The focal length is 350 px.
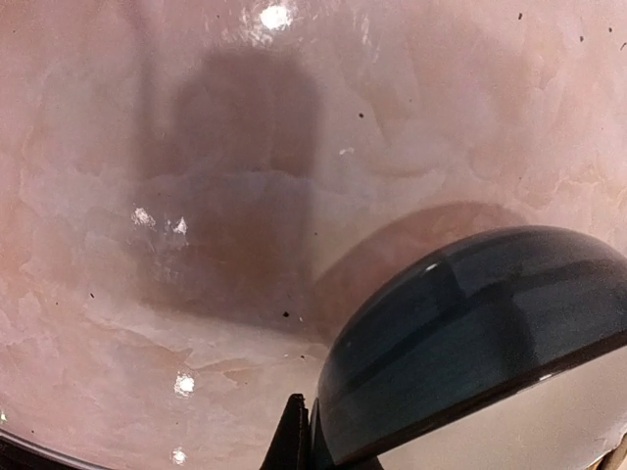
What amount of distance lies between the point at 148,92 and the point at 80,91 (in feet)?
0.07

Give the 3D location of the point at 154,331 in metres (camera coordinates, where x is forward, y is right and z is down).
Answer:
(0.108, -0.055, 0.033)

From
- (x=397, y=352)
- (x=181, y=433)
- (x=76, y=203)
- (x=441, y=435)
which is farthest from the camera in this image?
(x=181, y=433)

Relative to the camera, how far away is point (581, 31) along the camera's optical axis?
81mm

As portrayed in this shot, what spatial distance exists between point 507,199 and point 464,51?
5.2 cm

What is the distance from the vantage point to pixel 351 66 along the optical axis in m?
0.08

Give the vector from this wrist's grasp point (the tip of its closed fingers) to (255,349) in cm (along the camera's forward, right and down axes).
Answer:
(2.3, -2.2, -1.1)

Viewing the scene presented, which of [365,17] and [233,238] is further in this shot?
[233,238]

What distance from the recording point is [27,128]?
72mm

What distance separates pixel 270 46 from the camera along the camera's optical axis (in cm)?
7.6

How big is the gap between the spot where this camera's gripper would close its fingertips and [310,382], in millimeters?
35

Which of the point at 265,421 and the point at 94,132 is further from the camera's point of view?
the point at 265,421

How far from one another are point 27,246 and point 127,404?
8.1cm

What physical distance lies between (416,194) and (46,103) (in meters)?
0.11

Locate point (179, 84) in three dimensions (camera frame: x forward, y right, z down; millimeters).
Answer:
(77, -34, -38)

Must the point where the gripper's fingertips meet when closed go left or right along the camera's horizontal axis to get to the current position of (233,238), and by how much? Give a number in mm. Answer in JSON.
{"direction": "left", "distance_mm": 24}

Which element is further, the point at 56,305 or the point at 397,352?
the point at 56,305

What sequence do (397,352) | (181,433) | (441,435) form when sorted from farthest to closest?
(181,433), (441,435), (397,352)

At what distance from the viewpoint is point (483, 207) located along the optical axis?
0.10m

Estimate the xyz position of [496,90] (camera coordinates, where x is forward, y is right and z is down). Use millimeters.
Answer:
(88, 55, -44)

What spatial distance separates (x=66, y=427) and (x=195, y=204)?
15.2 cm

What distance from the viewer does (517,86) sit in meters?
0.09

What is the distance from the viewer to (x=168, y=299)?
0.339ft

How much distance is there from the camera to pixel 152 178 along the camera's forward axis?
86 mm

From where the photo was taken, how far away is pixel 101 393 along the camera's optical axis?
0.391 feet

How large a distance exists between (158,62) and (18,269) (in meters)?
0.09

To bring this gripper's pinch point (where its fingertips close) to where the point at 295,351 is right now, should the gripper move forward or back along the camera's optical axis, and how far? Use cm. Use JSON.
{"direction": "forward", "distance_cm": 2.6}
